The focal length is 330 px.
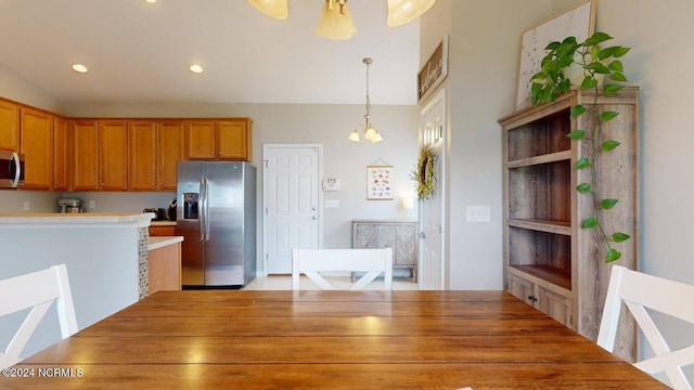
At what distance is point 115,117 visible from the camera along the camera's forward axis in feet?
15.3

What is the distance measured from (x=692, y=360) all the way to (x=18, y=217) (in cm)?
314

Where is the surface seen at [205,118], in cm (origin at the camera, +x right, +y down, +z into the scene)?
(-193, -104, 454)

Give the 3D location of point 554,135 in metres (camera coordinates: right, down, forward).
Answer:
(1.37, -0.39, 2.19)

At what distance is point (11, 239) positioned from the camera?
6.88 feet

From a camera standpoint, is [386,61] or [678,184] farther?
[386,61]

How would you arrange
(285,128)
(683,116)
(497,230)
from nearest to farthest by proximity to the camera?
(683,116) → (497,230) → (285,128)

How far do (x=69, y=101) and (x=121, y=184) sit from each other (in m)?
1.48

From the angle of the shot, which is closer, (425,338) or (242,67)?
(425,338)

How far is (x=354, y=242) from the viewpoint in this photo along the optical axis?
459 centimetres

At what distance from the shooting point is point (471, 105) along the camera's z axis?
2.30 meters

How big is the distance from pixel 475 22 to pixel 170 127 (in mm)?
3961

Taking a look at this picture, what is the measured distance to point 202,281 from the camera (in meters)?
4.18

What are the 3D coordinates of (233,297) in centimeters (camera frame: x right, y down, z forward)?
(-44, 40, 130)

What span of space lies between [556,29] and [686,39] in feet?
2.42

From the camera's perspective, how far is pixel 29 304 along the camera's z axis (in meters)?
0.94

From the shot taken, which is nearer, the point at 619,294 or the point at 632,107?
the point at 619,294

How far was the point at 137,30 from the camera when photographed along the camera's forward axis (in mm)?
3457

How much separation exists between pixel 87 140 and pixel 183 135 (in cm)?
130

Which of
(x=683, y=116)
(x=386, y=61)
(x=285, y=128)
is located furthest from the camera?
(x=285, y=128)

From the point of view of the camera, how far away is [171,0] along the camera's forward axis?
3.12 meters

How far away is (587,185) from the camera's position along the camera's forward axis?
1.58 meters

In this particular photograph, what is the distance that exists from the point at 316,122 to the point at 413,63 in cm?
163
